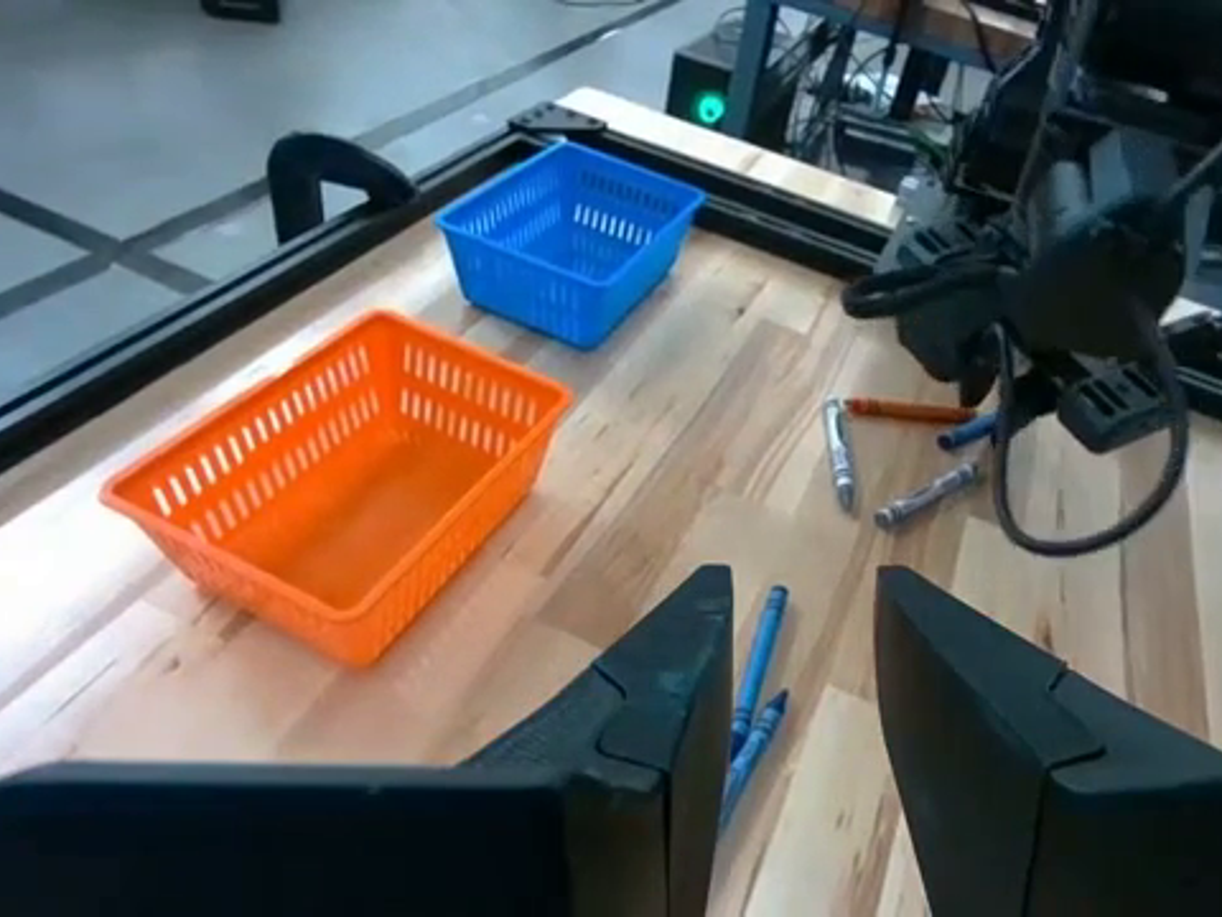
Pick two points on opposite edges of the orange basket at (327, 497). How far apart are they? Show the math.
Real size ≈ 11.5 cm
Opposite edges: (264, 382), (462, 561)
Apparent size = √((462 − 264)² + (561 − 382)²) = 267 px
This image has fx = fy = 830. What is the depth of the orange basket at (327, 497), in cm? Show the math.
Depth = focal length × real size / apparent size = 830 × 11.5 / 267 = 35.7 cm
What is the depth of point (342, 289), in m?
0.50
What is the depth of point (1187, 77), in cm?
32.6
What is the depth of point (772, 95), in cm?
185.4
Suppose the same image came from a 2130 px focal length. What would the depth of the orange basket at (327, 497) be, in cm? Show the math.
Depth = focal length × real size / apparent size = 2130 × 11.5 / 267 = 91.7 cm
